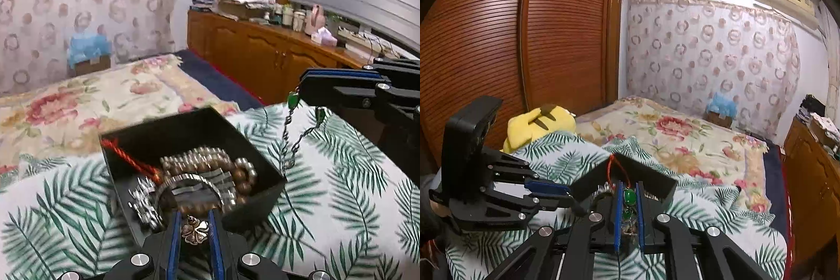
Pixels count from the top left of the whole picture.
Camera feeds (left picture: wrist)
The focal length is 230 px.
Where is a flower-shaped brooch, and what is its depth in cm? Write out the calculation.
Position in the image: (195, 230)
Edges: (190, 244), (199, 219)
Apparent size = √((199 − 190)² + (244 − 219)²) = 27 px
Real size ≈ 1.5 cm
Distance = focal length × real size ÷ apparent size = 230 × 1.5 ÷ 27 = 12.8 cm
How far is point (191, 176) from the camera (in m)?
0.198
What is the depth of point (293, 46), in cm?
120.7
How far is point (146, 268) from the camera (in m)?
0.073
